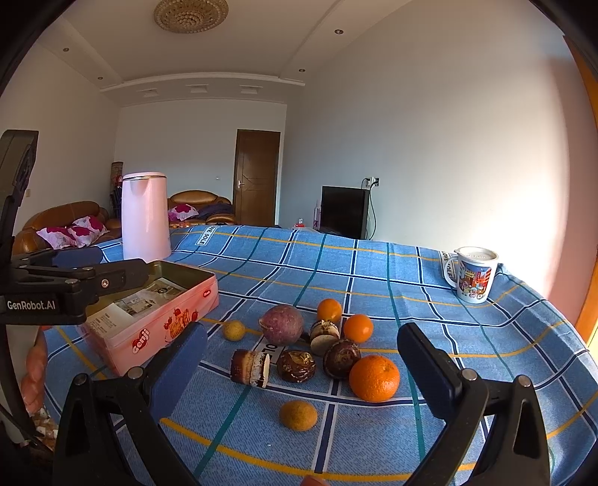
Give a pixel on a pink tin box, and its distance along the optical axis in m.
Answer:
[149, 321], 0.197 m

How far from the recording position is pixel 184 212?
3.252 m

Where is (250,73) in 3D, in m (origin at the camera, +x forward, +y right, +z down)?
(2.775, -0.830, -2.989)

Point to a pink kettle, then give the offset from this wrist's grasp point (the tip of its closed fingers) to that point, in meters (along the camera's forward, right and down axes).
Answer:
(146,217), offset (0.314, -0.365, -0.132)

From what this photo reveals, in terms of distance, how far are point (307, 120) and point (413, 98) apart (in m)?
2.219

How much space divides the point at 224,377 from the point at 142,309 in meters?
0.188

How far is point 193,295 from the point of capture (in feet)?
0.883

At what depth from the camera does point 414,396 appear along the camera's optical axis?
0.169 metres

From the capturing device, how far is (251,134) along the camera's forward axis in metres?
4.037

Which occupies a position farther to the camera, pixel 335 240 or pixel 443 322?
pixel 335 240

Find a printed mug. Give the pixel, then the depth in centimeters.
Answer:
(475, 274), 34.8 centimeters

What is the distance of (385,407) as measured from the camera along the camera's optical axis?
0.537ft

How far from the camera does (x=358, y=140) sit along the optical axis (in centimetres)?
193.3

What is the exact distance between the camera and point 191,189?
151.85 inches

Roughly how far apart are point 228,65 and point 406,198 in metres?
3.301

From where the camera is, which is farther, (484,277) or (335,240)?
(335,240)

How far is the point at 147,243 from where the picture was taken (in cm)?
46.0

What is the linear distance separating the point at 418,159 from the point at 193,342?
1.633 metres

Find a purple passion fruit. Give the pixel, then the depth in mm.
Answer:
(280,324), 234 mm

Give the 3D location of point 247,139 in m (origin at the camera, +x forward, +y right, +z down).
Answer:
(4.047, -1.066, -2.348)

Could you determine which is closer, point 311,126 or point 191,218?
point 311,126
